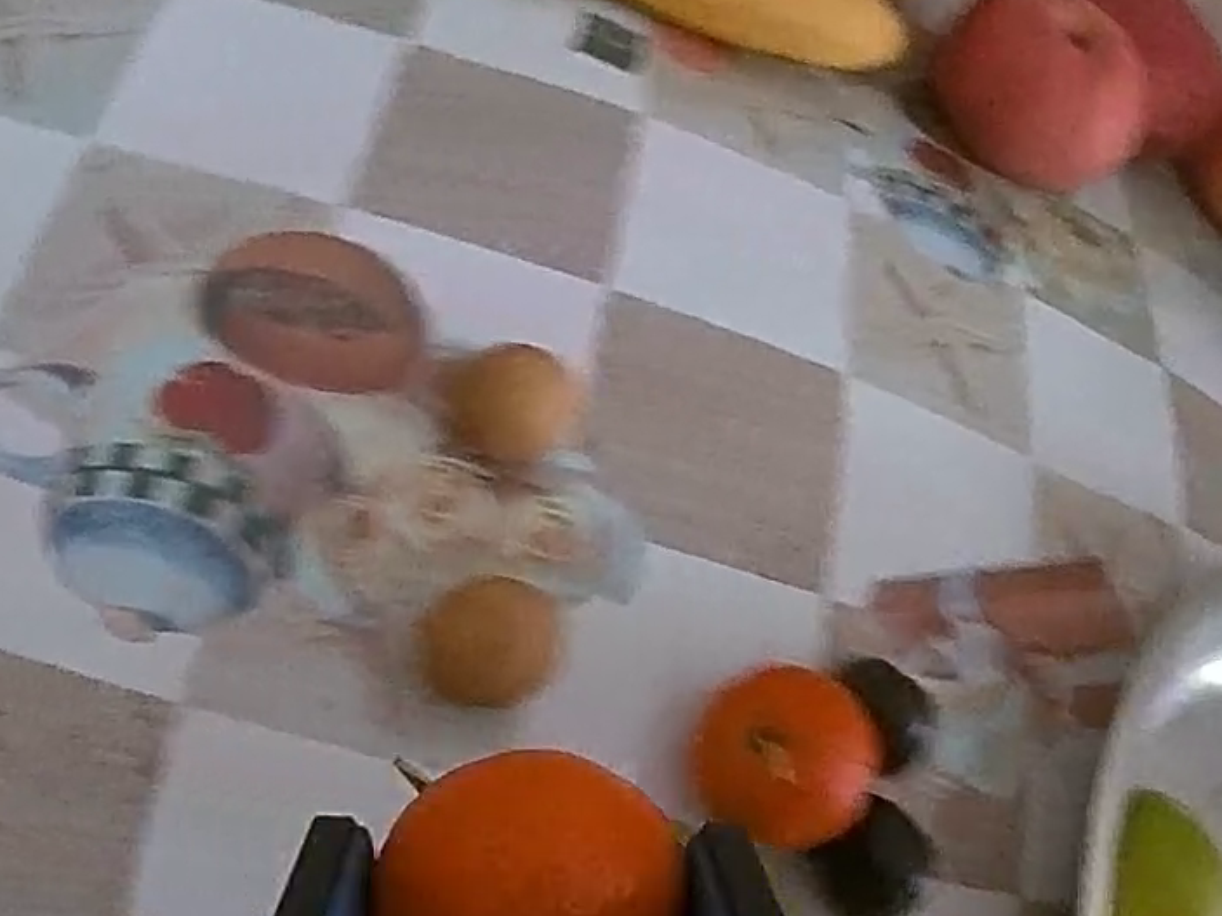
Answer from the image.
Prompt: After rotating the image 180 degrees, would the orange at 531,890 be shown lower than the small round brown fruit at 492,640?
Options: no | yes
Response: no

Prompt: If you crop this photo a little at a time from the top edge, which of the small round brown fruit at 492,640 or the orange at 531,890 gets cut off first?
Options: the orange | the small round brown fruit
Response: the small round brown fruit

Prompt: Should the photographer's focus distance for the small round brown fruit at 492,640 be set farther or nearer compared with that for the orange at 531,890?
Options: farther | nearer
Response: farther

